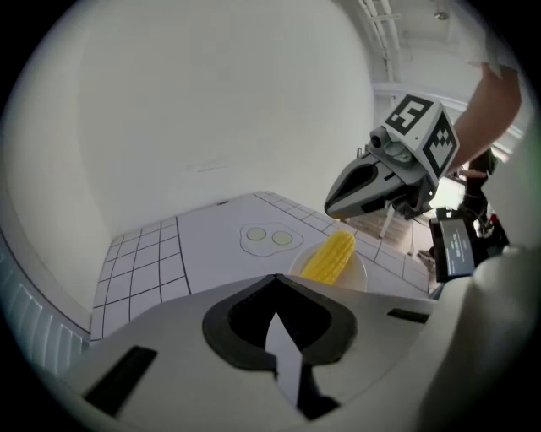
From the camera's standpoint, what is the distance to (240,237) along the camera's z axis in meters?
0.275

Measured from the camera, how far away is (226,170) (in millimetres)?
417

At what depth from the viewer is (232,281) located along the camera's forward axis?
0.181 m

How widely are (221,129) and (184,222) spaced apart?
310 millimetres

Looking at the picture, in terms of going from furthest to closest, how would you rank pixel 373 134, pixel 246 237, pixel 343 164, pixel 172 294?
pixel 343 164
pixel 246 237
pixel 172 294
pixel 373 134

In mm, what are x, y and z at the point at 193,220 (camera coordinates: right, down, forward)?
(-223, 17, 331)

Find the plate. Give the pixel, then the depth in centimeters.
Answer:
(362,272), 17.7 centimeters

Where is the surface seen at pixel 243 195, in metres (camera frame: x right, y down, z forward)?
(-0.116, -0.078, 0.496)

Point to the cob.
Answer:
(330,255)

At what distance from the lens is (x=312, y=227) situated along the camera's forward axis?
31.1 centimetres

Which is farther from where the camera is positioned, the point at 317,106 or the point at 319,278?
the point at 317,106

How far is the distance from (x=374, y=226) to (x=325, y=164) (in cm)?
129.5

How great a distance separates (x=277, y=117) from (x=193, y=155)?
367 mm

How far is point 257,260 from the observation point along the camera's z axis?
0.221 meters

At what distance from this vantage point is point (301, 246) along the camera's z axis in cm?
25.2

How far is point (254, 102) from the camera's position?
1.225 ft

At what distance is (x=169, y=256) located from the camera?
8.33 inches

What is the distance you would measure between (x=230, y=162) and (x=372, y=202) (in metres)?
0.427

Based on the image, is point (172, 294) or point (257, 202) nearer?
point (172, 294)
